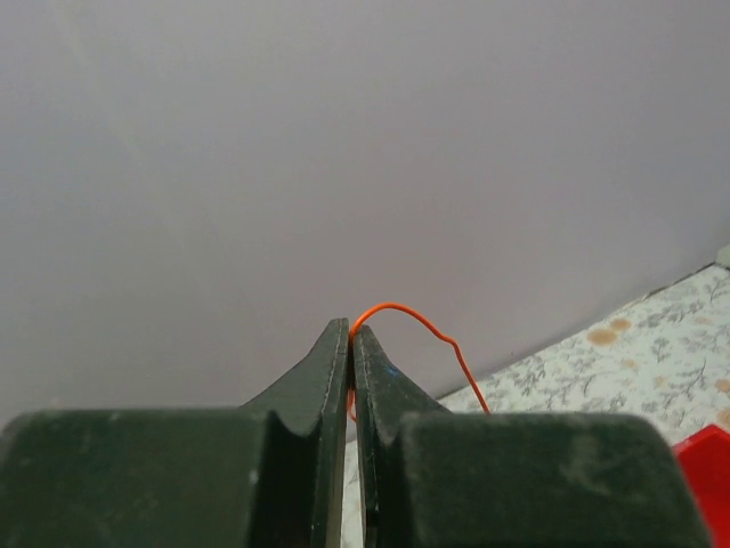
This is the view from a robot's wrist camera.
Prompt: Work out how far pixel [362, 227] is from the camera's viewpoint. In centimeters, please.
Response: 54.1

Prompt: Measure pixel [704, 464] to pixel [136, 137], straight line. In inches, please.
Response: 25.1

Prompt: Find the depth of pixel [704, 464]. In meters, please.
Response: 0.428

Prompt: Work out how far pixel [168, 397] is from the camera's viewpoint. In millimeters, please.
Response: 553

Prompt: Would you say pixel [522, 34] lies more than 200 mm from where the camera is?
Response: Yes

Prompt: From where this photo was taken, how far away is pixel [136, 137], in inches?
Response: 17.0

